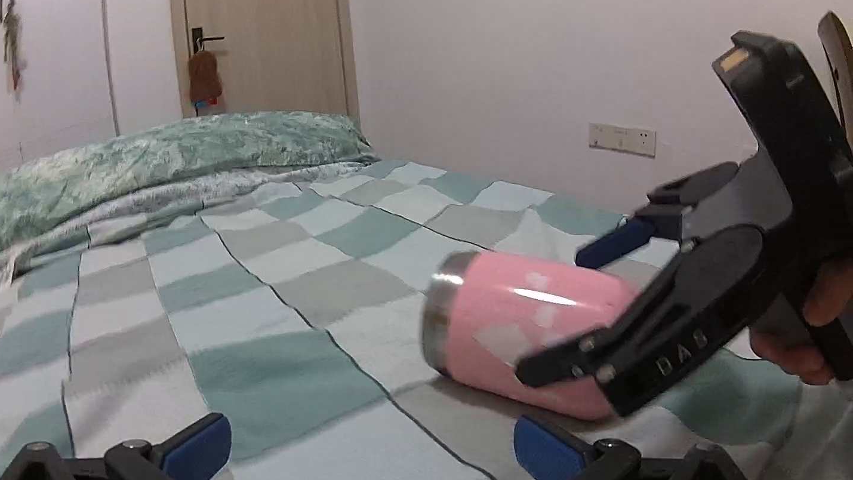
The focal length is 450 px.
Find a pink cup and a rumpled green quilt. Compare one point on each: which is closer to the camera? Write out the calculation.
Pink cup: pixel (519, 326), depth ≈ 21.1 cm
Rumpled green quilt: pixel (107, 177), depth ≈ 64.3 cm
Depths: 21.1 < 64.3
Closer to the camera: pink cup
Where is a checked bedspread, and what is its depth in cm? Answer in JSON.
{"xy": [268, 326], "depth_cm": 34.4}
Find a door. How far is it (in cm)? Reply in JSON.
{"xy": [256, 10], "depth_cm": 169.0}
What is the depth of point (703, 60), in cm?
90.9
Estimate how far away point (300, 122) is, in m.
0.930
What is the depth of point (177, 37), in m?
1.534
